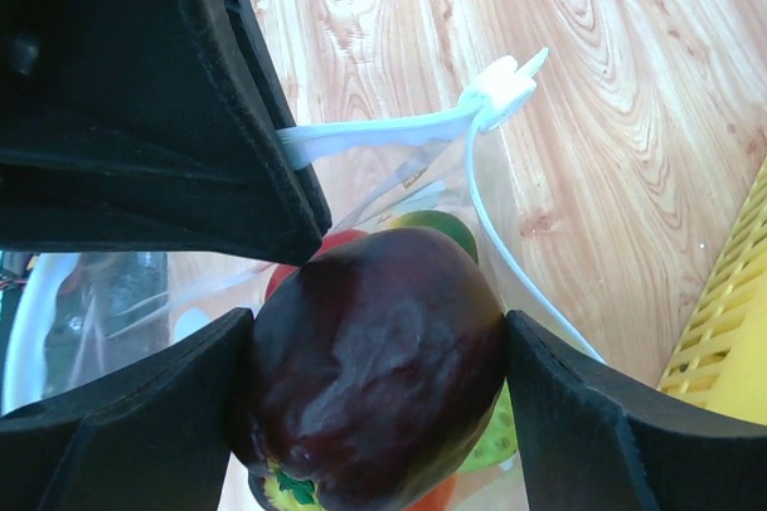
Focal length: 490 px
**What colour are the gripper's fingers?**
Black

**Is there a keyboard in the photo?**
No, there is no keyboard in view.

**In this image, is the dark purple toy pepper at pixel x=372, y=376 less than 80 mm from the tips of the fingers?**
Yes

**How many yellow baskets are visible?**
Just one

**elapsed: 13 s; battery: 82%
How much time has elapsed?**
13 seconds

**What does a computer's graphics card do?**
It produces the images that are shown on the screen.

